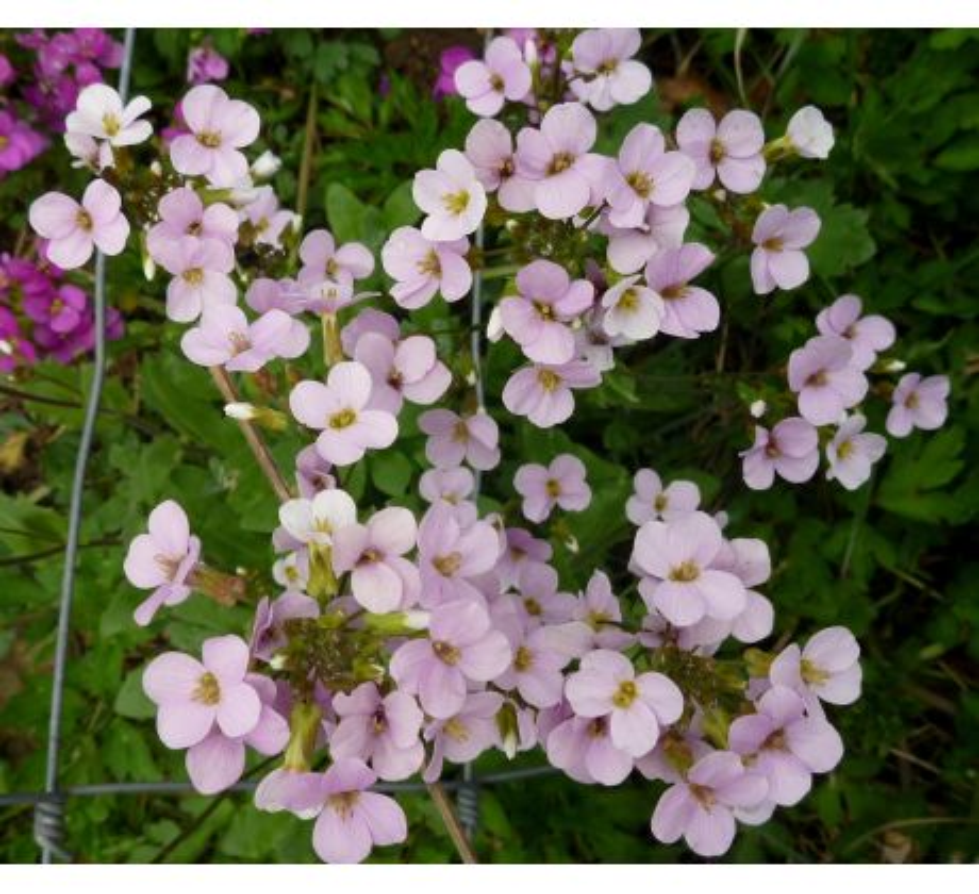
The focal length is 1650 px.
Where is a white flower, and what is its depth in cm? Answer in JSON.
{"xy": [109, 118], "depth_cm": 27.0}
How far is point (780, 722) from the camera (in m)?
0.23
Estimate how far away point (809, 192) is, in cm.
34.4
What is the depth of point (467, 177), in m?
0.25
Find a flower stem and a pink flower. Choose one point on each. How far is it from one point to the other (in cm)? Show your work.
Flower stem: at (252, 437), depth ≈ 26.2 cm
Pink flower: at (243, 339), depth ≈ 25.1 cm
Gap in the image plane ≈ 1.5 cm
Depth gap = 26.2 − 25.1 = 1.1 cm
Distance = √(gap in the image plane² + depth gap²) = √(1.5² + 1.1²) = 1.9 cm
